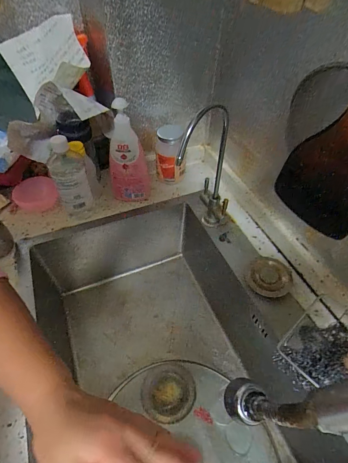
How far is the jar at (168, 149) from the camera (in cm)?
67.3
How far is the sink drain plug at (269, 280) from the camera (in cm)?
52.0
